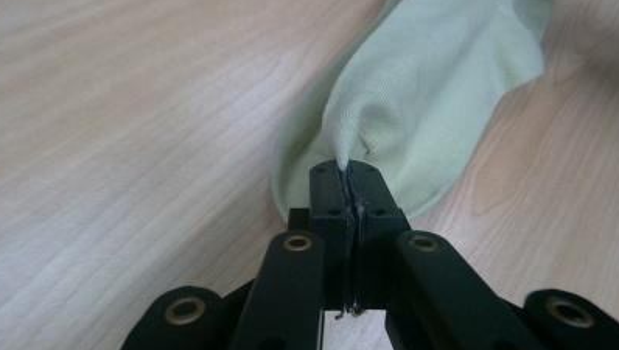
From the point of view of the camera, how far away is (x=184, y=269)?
0.133 meters

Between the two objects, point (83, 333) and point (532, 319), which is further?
point (83, 333)

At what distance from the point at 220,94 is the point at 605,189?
9.00 inches

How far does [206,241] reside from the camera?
0.139m

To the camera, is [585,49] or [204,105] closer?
[204,105]

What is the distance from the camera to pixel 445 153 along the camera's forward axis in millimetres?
168

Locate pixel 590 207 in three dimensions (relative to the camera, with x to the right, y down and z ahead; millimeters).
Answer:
(161, 19, 191)

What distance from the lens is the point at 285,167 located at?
0.153 metres

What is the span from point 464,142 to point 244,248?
0.121 m

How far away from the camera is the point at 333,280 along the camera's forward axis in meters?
0.082

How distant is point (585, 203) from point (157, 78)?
0.242m

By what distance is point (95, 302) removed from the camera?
12.2 centimetres

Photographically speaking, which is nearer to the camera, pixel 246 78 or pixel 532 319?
pixel 532 319

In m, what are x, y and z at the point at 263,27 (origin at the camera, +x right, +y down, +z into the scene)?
(-0.026, -0.083, 0.189)

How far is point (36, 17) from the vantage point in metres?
0.161

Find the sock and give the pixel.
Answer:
[439, 86]

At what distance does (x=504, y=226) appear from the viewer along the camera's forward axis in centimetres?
17.4

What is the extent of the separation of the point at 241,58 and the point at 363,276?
0.452ft
